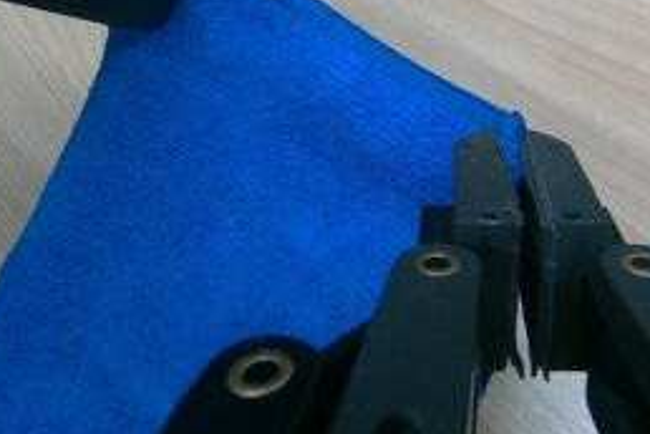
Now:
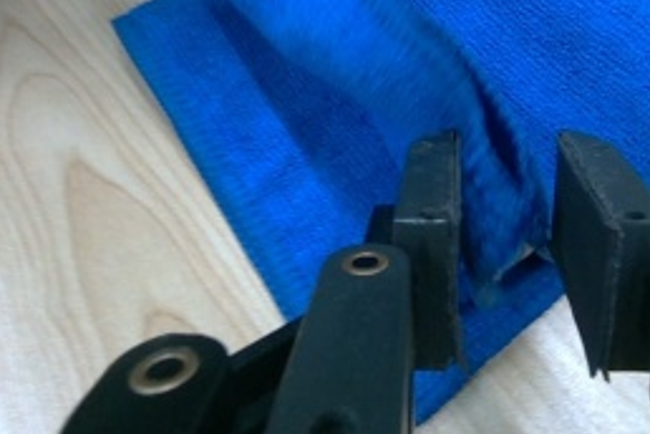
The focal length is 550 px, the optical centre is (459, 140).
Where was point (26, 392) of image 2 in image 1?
out of view
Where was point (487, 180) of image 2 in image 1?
moved
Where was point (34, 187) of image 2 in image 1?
out of view
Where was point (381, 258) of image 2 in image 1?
on the gripper
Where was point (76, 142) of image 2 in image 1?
out of view
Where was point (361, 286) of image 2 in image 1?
on the gripper
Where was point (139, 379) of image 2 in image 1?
on the gripper
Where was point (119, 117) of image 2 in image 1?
out of view
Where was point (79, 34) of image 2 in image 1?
out of view
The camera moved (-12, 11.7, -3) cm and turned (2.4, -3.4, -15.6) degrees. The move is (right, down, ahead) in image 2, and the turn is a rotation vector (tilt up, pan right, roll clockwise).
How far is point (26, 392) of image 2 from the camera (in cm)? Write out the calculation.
In image 1: out of view, so can't triangulate
Depth by eye ≈ 12.7 cm
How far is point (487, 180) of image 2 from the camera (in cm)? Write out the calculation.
In image 1: it moved, so can't triangulate
Depth by eye ≈ 9.6 cm
